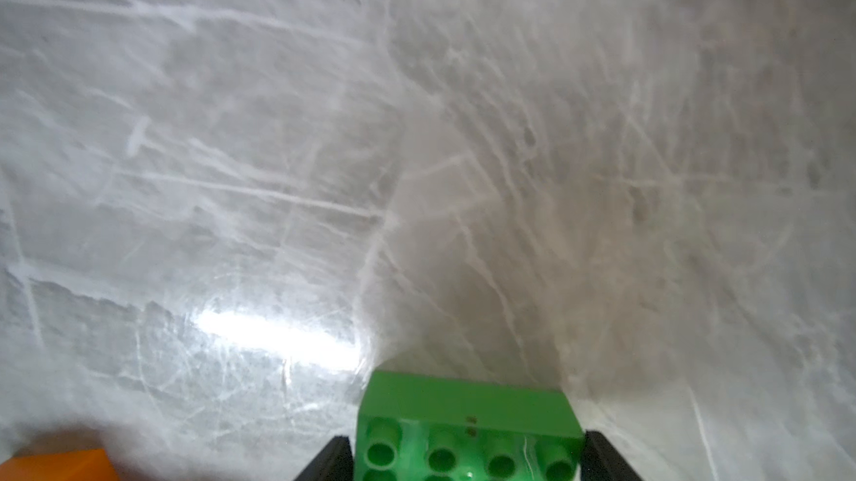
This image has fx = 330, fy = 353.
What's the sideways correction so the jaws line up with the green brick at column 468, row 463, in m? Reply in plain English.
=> In the left-right direction, the green brick at column 468, row 463 is displaced from the claw by 0.002 m to the right.
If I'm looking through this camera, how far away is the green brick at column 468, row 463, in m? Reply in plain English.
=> The camera depth at the green brick at column 468, row 463 is 0.091 m.
